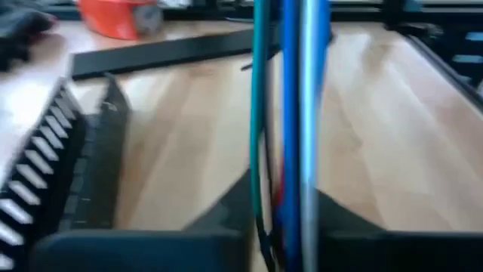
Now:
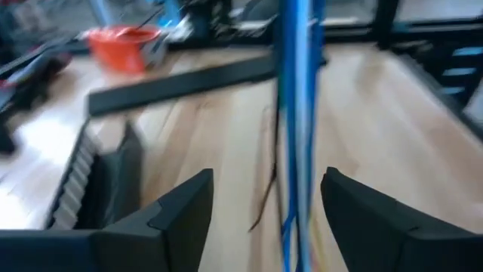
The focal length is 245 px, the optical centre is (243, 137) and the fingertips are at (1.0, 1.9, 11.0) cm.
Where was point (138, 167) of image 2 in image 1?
[121, 131]
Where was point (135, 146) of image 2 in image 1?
[117, 109]
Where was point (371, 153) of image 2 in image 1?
[376, 131]
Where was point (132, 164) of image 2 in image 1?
[113, 127]
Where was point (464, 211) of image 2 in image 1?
[471, 194]
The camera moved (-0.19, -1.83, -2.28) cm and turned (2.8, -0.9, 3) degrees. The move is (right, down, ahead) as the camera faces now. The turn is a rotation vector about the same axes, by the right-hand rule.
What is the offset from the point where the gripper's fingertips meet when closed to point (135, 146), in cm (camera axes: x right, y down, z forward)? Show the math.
In image 1: (117, 109)
Lens distortion: small
Corrected for the turn = (117, 109) rotated by (-2.8, 0.9, -3) degrees = (121, 128)
Disparity in y = 128 - 146 = -18 px
Pixels from centre = 128 - 137 = -9 px
Depth = (focal length * move down - pixels from centre * move ahead) / disparity = (245 * (-1.83) - (-9) * (-2.28)) / (-18) = (-448.35 - 20.52) / (-18) = -468.87 / (-18) = 26.0 cm
Right of the camera = (x - centre x) * depth / focal length = (135 - 243) * 26.0 / 245 = -11.5 cm
Down from the camera = (y - centre y) * depth / focal length = (146 - 137) * 26.0 / 245 = 1.0 cm
From the fingertips = (right, down, depth) - fingertips = (-11.5, 1.0, 26.0) - (1.0, 1.9, 11.0) = (-12.5, -0.9, 15.0) cm
Between the fingers? no
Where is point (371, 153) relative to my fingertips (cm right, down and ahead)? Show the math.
In image 1: (376, 131)
Lens distortion: small
Corrected for the turn = (376, 131) rotated by (-2.8, 0.9, -3) degrees = (381, 136)
Disparity in y = 136 - 153 = -17 px
Pixels from centre = 136 - 137 = -1 px
Depth = (focal length * move down - pixels from centre * move ahead) / disparity = (245 * (-1.83) - (-1) * (-2.28)) / (-17) = (-448.35 - 2.28) / (-17) = -450.63 / (-17) = 26.5 cm
Right of the camera ≈ 14.0 cm
Down from the camera ≈ 1.6 cm
From the fingertips = (right, down, depth) - fingertips = (14.0, 1.6, 26.5) - (1.0, 1.9, 11.0) = (13.0, -0.3, 15.5) cm
Between the fingers? no
